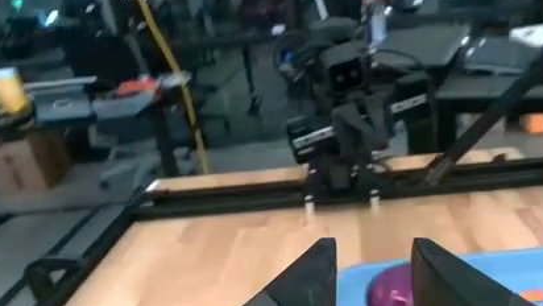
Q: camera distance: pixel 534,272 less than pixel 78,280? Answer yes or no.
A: yes
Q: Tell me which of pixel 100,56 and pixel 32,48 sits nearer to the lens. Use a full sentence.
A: Comparing pixel 100,56 with pixel 32,48, the nearer to the camera is pixel 100,56.
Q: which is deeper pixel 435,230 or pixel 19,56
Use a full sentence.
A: Given pixel 435,230 and pixel 19,56, the farther one from the lens is pixel 19,56.
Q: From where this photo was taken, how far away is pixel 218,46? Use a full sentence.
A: In camera coordinates, pixel 218,46 has a depth of 11.6 ft.
